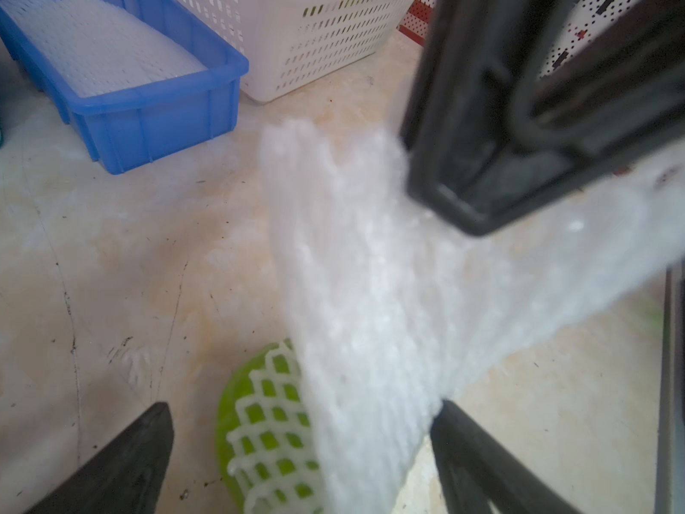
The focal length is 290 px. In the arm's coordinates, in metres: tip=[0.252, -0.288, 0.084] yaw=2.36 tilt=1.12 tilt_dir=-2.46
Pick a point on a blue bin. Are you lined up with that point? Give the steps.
Blue bin: pixel (140, 124)
Going straight down, the gripper lands at: (272, 443)
Gap right in the image ≈ -0.109 m
Gap up in the image ≈ 0.175 m
Image right, in the arm's axes = (cos(yaw), sin(yaw)) = (cos(2.36), sin(2.36)) = (-0.710, 0.704)
Image up, in the arm's axes = (-sin(yaw), cos(yaw)) = (-0.704, -0.710)
Move = gap right × image right + gap up × image up = -0.109 × (-0.710, 0.704) + 0.175 × (-0.704, -0.710) = (-0.046, -0.201) m
New position = tip + move = (0.252, -0.288) + (-0.046, -0.201) = (0.206, -0.489) m
Distance to move = √((-0.046)² + (-0.201)²) = 0.206 m
Lined up (within 0.02 m)? 0.206 ≥ 0.02, so no
